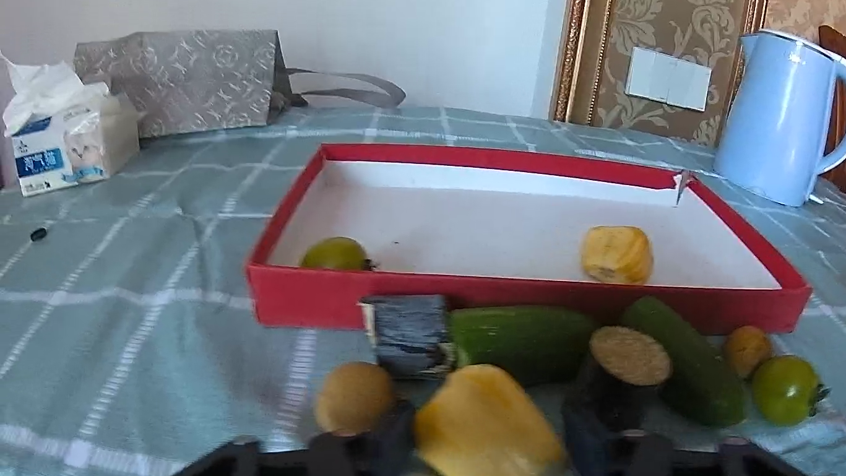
- distance the red tray at (525, 297) to the blue kettle at (788, 118): 52.8 cm
- distance the brown kiwi at (355, 406) to the small brown fruit at (746, 348): 18.5 cm
- distance the dark cut chunk at (625, 376) to the grey paper bag at (185, 79): 54.6 cm
- distance the green tomato at (785, 388) to the dark block at (410, 333): 16.7 cm
- required jaw opening for the dark block at (410, 333): 3.0 cm
- sensor-to-small brown fruit at (746, 348) distance: 20.8 cm
